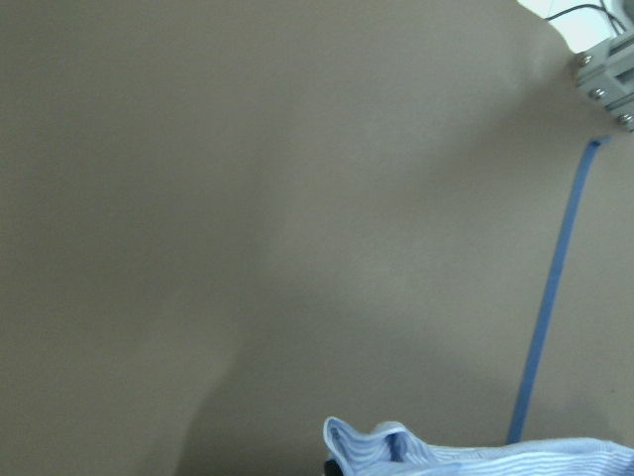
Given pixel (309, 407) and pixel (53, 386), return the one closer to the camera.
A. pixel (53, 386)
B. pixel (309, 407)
A. pixel (53, 386)

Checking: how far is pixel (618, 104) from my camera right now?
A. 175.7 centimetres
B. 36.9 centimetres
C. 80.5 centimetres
B. 36.9 centimetres

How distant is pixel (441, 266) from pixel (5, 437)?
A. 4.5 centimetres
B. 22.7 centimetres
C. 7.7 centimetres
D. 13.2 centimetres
B. 22.7 centimetres

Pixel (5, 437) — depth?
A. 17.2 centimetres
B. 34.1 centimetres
A. 17.2 centimetres

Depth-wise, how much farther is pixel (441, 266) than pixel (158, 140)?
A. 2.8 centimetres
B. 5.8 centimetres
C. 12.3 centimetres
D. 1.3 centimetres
B. 5.8 centimetres

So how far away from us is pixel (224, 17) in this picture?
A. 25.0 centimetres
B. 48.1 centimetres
A. 25.0 centimetres

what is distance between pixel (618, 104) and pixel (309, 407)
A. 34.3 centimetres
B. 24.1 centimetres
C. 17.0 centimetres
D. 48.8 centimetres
A. 34.3 centimetres

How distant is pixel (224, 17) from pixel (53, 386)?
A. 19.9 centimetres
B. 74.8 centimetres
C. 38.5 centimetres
A. 19.9 centimetres

